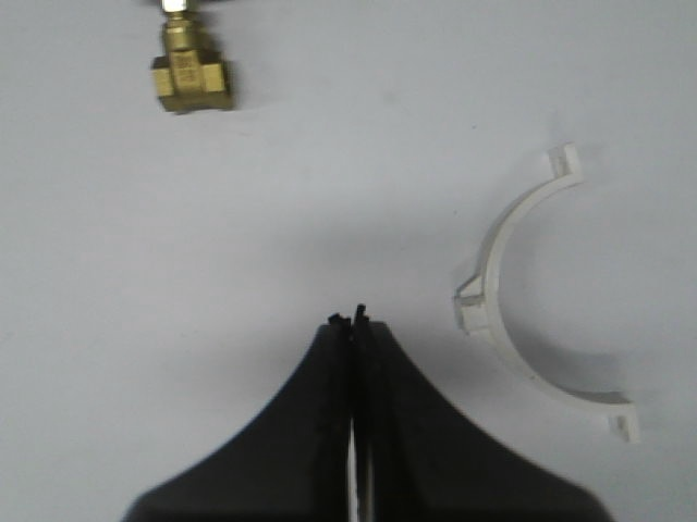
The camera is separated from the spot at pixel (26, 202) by 275 millimeters.
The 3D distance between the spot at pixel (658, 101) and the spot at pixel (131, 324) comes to 297 millimeters.
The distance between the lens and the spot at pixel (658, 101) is 283 millimeters.
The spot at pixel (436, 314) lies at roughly 278 millimeters from the camera.
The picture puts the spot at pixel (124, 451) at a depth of 272 millimeters.
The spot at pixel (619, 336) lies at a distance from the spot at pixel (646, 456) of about 63 millimeters.
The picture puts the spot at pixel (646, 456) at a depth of 276 millimeters.
